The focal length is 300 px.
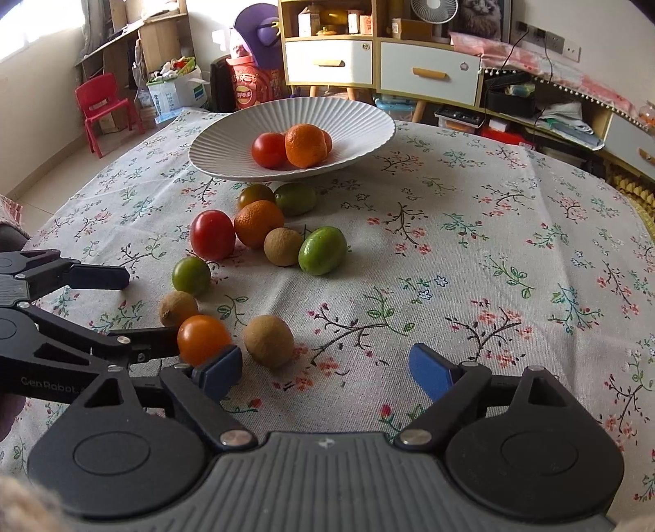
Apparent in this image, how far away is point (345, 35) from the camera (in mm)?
861

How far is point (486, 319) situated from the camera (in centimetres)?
16.4

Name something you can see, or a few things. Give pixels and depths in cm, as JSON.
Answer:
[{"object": "brown longan", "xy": [269, 339], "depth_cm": 14.9}, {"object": "orange tomato", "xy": [203, 338], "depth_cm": 14.6}, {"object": "white ribbed bowl", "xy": [360, 122], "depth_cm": 30.6}]

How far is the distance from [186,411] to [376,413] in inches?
3.90

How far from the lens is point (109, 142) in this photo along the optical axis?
4.977 feet

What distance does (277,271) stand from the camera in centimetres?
20.4

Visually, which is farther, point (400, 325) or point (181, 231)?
point (181, 231)

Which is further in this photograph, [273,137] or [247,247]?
[273,137]

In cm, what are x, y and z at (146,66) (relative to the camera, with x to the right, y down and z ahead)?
(-100.4, -119.4, 117.5)

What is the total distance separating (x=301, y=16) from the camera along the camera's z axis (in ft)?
2.808

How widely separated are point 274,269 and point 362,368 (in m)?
0.092

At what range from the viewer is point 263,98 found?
1232mm

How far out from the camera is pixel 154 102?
1.286 m

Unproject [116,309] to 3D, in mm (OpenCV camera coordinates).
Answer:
(-159, 24, 192)

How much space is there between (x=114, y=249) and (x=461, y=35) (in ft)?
4.000

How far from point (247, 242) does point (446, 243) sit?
0.145 m

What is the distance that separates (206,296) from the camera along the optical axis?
0.196m

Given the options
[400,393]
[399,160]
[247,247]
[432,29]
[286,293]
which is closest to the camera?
[400,393]
